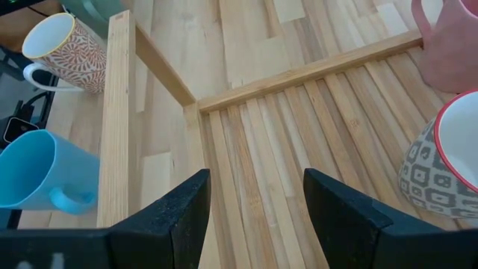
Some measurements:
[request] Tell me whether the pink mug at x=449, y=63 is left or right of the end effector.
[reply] right
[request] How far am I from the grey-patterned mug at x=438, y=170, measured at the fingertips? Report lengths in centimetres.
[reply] approx. 14 cm
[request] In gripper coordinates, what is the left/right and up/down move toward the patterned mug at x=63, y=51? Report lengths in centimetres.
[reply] 25 cm to the left, 5 cm up
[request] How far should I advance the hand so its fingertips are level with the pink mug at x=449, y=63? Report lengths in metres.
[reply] approx. 0.16 m
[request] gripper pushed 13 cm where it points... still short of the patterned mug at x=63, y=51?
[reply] yes
